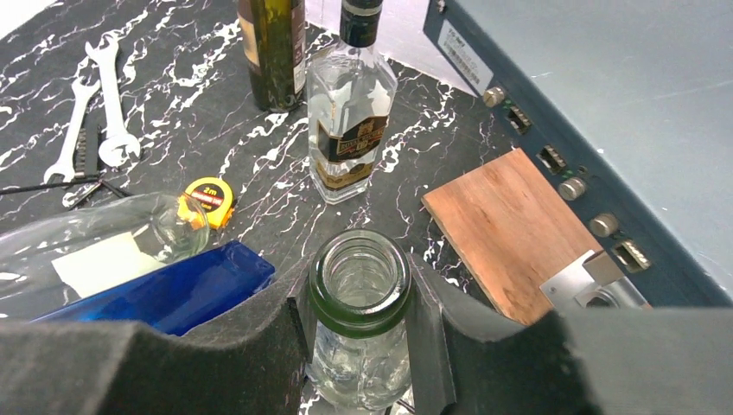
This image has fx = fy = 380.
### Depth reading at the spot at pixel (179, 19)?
58 centimeters

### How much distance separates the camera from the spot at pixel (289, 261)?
44 centimeters

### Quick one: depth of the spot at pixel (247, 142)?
50 centimeters

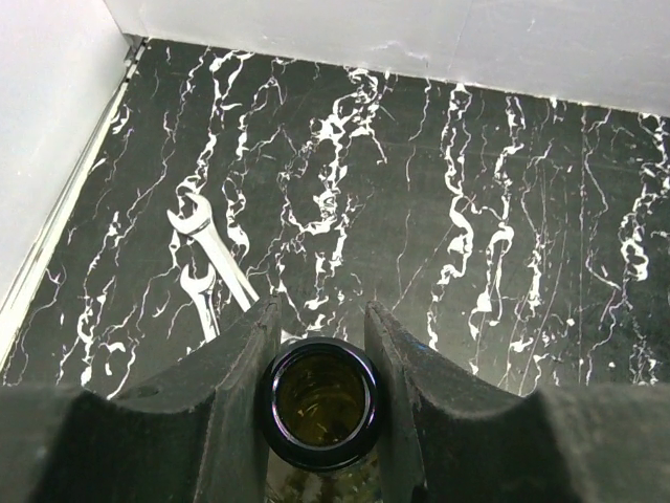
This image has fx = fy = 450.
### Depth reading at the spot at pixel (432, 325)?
42 centimeters

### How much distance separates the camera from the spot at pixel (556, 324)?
42 centimeters

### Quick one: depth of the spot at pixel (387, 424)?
10 centimeters

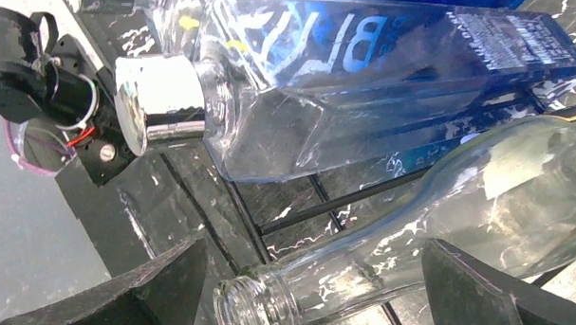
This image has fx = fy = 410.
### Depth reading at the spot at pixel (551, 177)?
19 centimeters

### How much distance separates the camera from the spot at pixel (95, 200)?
47 centimeters

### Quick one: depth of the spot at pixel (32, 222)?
50 centimeters

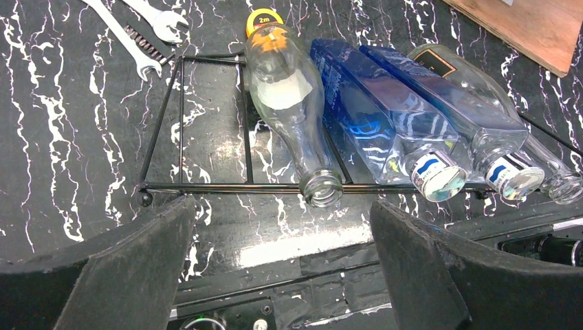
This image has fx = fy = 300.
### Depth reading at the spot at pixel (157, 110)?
42 centimeters

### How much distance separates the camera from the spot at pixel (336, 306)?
45 centimeters

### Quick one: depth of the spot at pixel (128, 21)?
42 centimeters

